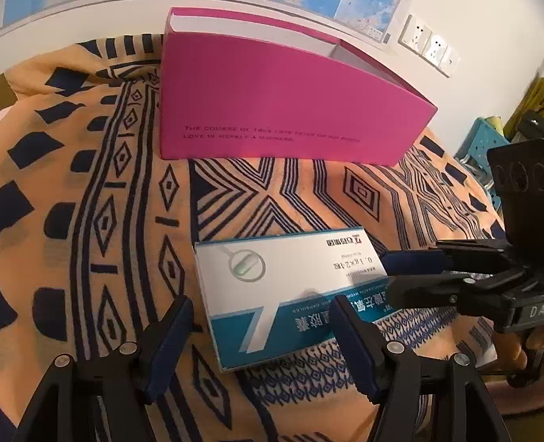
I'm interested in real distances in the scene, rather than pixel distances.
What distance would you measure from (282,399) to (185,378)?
49mm

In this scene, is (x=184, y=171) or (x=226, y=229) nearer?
(x=226, y=229)

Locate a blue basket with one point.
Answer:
(479, 146)

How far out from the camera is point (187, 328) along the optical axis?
0.095m

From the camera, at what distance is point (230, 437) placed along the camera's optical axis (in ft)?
0.259

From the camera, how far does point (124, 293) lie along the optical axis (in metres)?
0.110

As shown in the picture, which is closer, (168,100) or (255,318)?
(255,318)

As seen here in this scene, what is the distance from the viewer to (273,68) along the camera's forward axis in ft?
0.496

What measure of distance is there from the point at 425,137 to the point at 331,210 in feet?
1.362

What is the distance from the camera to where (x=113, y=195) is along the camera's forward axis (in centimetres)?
14.7

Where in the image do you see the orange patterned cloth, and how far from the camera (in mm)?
(72, 210), 128 mm

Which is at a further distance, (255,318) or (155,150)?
(155,150)

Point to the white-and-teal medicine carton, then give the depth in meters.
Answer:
(279, 289), 0.123 meters

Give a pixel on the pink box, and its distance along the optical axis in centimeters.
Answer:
(276, 113), 18.6 centimeters

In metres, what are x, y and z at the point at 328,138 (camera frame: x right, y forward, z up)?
(0.055, 0.228, 0.081)

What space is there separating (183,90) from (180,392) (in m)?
0.179

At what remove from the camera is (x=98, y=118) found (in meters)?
0.202

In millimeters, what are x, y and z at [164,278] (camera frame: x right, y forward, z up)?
(-59, 124, -31)

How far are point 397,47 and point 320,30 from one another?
0.204 meters

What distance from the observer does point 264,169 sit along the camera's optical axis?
0.211 metres

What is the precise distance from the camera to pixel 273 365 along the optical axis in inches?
4.33
